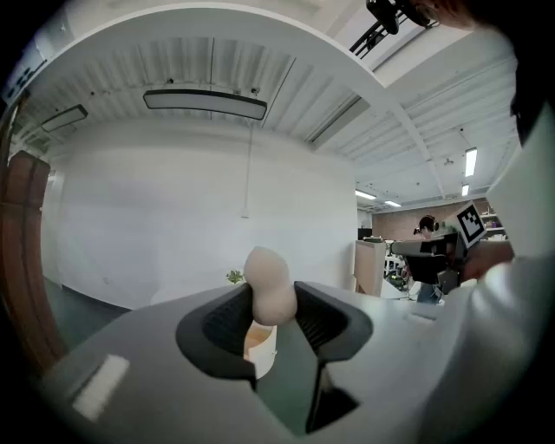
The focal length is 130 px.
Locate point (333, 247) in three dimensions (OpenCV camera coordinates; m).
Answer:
(0.909, 0.435, 1.922)

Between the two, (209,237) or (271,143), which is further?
(271,143)

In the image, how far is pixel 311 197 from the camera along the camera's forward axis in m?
1.870

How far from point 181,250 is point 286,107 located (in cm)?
209.9

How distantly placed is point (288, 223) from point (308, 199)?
478 millimetres

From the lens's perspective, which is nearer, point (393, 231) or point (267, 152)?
point (267, 152)

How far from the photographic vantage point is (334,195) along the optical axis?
2.044m

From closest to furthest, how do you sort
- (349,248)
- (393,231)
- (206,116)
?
(206,116), (349,248), (393,231)

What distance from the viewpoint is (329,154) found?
2138mm

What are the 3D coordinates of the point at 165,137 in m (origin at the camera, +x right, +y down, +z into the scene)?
(-1.408, -1.058, 1.208)

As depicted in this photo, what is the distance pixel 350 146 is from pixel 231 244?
243.4 cm

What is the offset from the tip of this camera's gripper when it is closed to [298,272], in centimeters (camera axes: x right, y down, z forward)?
(30.7, 65.8, 155.8)

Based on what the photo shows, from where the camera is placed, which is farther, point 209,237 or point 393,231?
point 393,231

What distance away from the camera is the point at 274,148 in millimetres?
1740

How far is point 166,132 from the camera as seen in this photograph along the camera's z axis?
121.0 cm

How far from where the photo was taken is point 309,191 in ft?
6.118

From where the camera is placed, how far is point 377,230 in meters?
6.356

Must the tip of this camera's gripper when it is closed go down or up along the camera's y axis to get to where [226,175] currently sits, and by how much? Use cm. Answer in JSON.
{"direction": "up", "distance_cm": 58.5}

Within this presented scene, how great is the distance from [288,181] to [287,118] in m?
0.907

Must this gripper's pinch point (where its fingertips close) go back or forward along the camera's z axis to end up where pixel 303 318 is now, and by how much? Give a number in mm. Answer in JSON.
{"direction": "back", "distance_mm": 22}

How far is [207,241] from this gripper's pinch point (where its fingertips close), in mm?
1440

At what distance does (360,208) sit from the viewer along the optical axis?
6.065 meters

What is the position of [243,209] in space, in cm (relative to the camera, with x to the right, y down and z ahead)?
(-37.6, -12.3, 150.5)

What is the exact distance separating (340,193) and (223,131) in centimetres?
206.0

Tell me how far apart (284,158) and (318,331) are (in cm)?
197.0

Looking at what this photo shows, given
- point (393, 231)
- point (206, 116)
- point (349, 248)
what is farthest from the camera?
point (393, 231)

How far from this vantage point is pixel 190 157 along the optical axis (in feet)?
4.342
